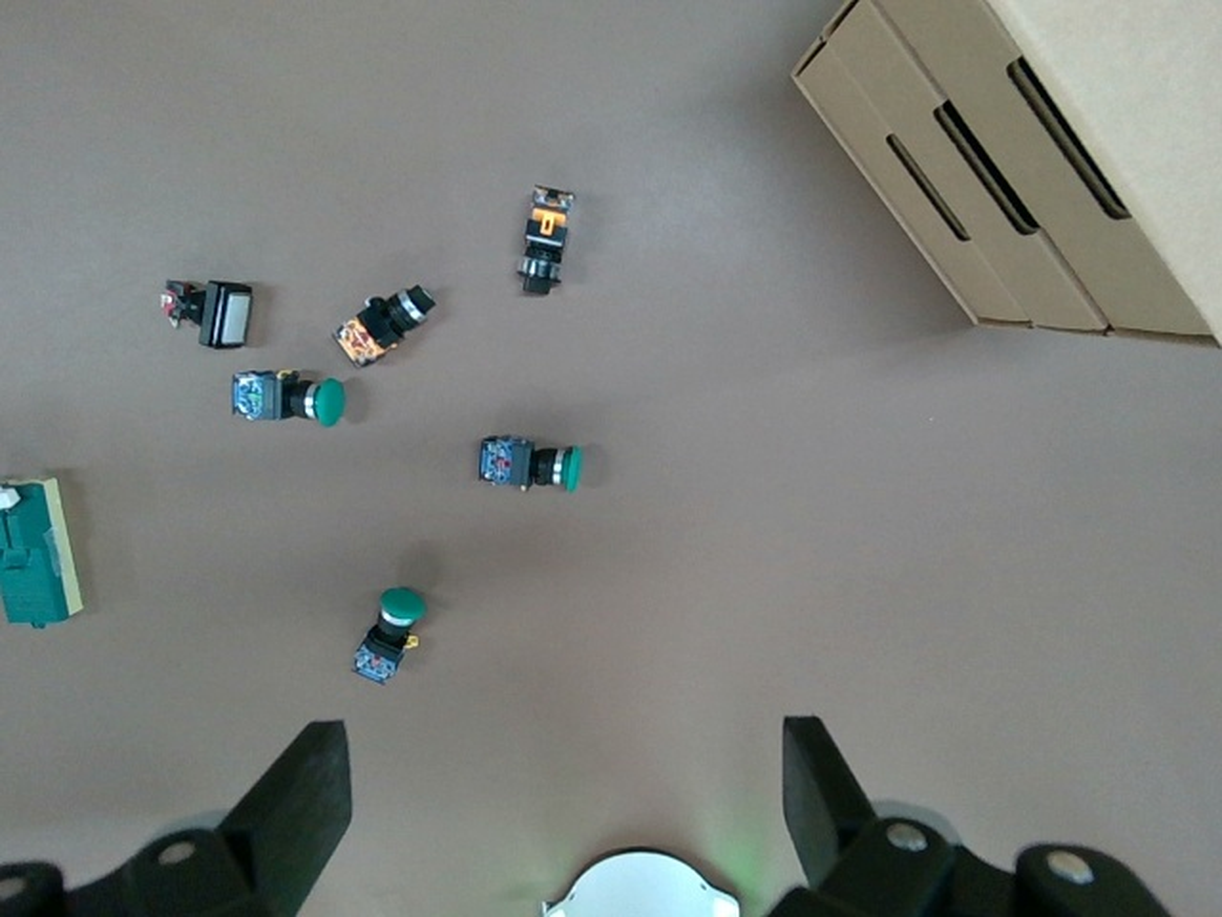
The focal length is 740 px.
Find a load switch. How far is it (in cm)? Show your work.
Position in the image: (39, 554)
Edge pixels: (42, 480), (42, 627)
Size in pixels = 627 - 480 = 147 px
Real size ≈ 12.5 cm
Distance = focal length · real size / size in pixels = 740 · 12.5 / 147 = 62.9 cm
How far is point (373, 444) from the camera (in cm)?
61.1
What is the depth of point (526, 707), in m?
0.665
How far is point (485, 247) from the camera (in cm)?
57.4
